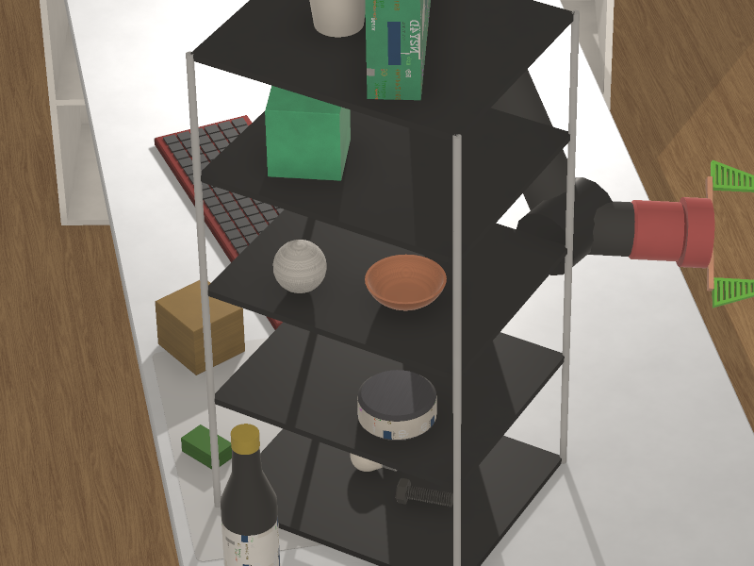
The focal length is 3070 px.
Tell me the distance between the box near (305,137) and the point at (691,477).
About 66 cm apart.

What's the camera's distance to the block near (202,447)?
It's about 349 cm away.

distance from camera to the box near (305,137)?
It's about 313 cm away.

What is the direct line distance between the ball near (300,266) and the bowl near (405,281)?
12 cm

